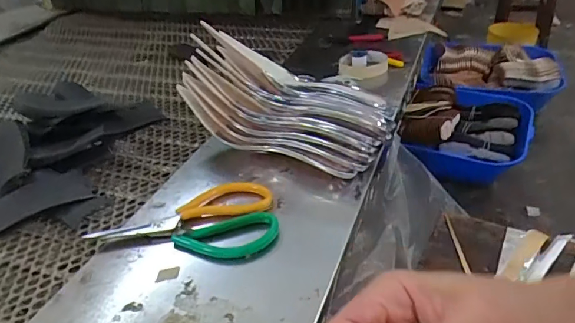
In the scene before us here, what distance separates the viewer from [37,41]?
1.028 meters

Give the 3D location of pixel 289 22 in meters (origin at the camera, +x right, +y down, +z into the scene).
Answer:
(0.004, -0.280, 0.897)

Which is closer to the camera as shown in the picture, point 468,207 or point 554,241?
point 554,241

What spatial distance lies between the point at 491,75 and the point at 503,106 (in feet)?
0.896

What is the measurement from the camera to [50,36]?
1.036 m

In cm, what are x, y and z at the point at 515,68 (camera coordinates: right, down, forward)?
(98.2, -40.2, 190.8)

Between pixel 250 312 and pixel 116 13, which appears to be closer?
pixel 250 312

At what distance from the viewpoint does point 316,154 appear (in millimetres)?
510

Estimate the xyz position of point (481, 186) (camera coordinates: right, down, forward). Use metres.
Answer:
(0.706, 0.091, 1.614)

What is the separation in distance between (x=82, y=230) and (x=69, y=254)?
1.61 inches

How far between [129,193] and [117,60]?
1.588ft

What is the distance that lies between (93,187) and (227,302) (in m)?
0.281

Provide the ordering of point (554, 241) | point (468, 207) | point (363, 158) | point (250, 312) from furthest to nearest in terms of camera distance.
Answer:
point (468, 207) → point (554, 241) → point (363, 158) → point (250, 312)

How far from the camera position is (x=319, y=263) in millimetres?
409

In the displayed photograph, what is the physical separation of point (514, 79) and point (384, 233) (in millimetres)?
1129

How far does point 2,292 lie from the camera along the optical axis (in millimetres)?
440

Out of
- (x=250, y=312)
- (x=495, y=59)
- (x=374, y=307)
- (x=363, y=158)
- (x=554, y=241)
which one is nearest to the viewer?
(x=374, y=307)

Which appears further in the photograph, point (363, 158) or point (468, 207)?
point (468, 207)

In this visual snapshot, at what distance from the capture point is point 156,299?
0.389 m

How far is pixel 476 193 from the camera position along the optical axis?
5.397 ft

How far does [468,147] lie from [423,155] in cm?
15.8

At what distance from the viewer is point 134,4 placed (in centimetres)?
99.2

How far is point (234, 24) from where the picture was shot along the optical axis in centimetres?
102.9
